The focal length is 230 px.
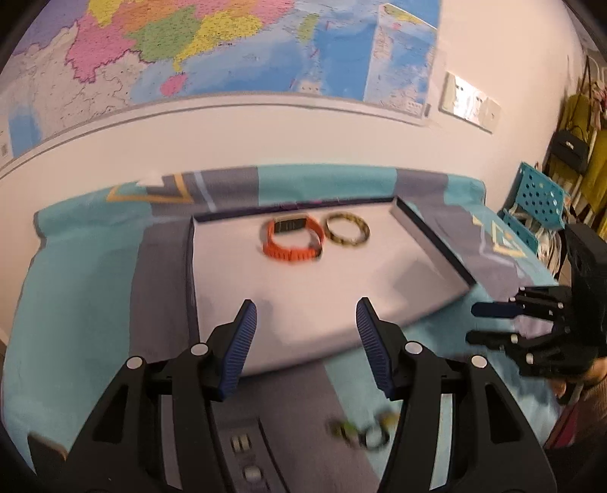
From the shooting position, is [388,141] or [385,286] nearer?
[385,286]

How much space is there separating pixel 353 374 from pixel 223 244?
0.193 metres

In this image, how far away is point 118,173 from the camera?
0.833 ft

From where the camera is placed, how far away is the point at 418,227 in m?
0.309

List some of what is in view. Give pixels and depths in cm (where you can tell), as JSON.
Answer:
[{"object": "tortoiseshell bangle", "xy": [348, 230]}, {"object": "tray", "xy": [429, 243], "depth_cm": 29.2}, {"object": "orange watch", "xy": [292, 239], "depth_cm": 27.9}]

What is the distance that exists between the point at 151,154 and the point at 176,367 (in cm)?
31.5

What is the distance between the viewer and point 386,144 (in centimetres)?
37.4

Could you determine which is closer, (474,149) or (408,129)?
(408,129)

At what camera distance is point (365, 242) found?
28.8 centimetres

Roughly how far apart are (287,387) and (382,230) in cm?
24.2

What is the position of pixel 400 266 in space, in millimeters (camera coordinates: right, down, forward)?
(116, 27, 269)

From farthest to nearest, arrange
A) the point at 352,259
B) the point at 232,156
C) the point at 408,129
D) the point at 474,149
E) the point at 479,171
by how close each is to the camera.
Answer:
the point at 479,171 > the point at 474,149 > the point at 408,129 > the point at 232,156 > the point at 352,259

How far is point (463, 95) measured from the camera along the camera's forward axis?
0.329 meters

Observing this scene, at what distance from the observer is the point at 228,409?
0.441 feet

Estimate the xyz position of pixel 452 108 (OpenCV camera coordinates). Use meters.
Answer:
(0.301, -0.278, 0.347)

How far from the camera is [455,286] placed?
9.80 inches

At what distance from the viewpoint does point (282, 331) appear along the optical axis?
0.628 feet

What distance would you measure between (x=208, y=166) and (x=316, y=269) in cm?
21.5
